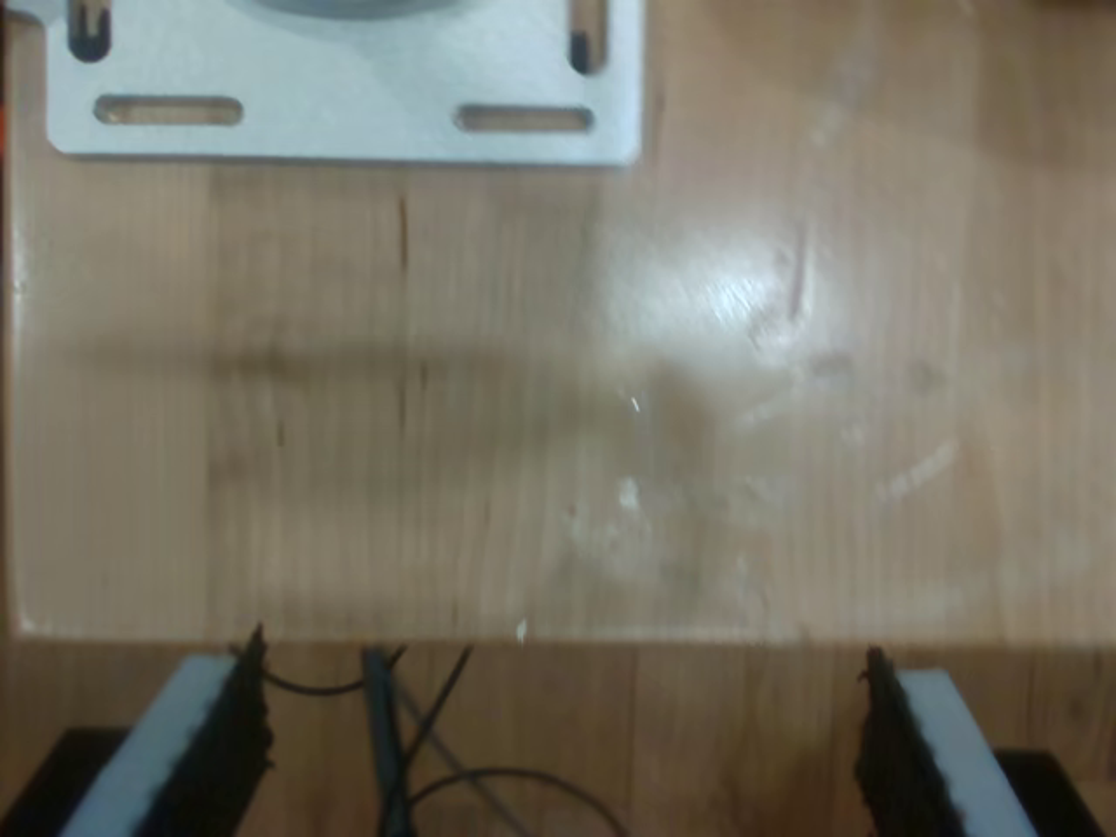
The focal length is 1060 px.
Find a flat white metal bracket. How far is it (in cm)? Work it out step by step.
Position in the image: (349, 88)
Endpoints: (46, 82), (642, 82)
Apparent span = 642 - 46 = 596 px
Real span ≈ 12.6 cm
Distance = focal length · real span / apparent span = 1060 · 12.6 / 596 = 22.4 cm
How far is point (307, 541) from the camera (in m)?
0.239
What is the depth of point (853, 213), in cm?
24.7
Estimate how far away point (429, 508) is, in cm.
24.1
